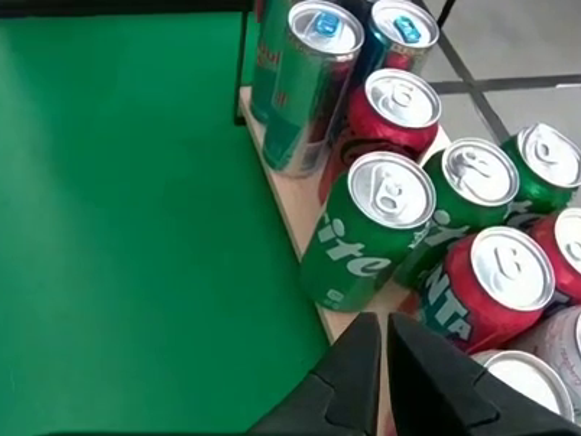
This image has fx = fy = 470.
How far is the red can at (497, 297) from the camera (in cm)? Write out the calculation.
Real span ≈ 6.1 cm
Opposite edges: (447, 255), (529, 325)
Span in pixels = √((529 - 447)² + (325 - 255)²) = 108 px
Distance from the camera = focal length · real span / span in pixels = 470 · 6.1 / 108 = 26.5 cm
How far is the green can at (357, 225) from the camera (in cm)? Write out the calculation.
Real span ≈ 5.8 cm
Opposite edges: (327, 200), (400, 261)
Span in pixels = √((400 - 327)² + (261 - 200)²) = 95 px
Distance from the camera = focal length · real span / span in pixels = 470 · 5.8 / 95 = 28.7 cm
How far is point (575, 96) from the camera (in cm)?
212.0
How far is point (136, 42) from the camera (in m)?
0.492
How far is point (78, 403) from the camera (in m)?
0.325
